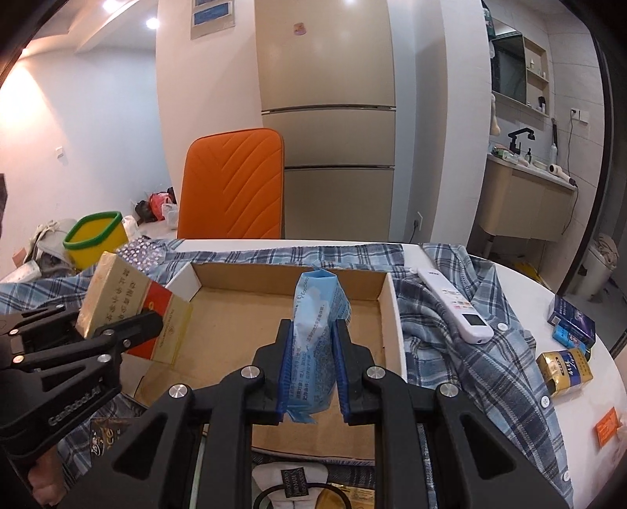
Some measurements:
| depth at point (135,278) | 0.122 m. |
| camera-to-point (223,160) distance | 0.535 m. |
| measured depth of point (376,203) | 0.970 m. |
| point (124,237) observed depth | 0.352 m. |
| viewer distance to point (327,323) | 0.106 m. |
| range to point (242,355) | 0.212 m. |
